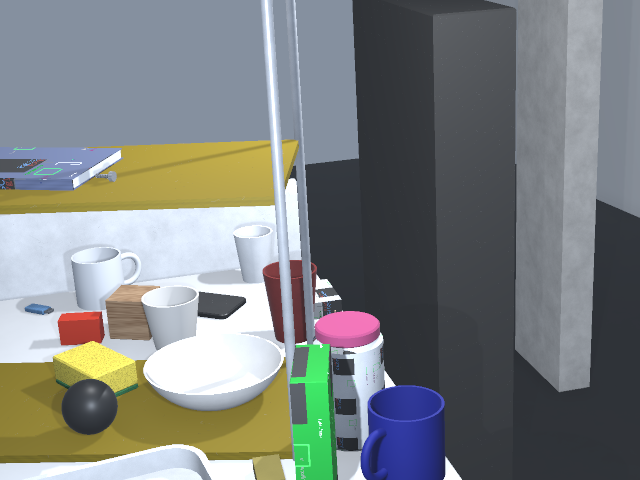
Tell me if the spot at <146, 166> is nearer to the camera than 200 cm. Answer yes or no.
yes
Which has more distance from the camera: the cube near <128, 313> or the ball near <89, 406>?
the cube
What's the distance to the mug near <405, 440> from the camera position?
111 cm
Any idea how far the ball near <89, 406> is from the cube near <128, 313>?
32 cm
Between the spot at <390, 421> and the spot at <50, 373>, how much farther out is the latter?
33 cm
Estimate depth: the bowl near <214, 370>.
140 cm
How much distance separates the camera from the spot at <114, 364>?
136 cm
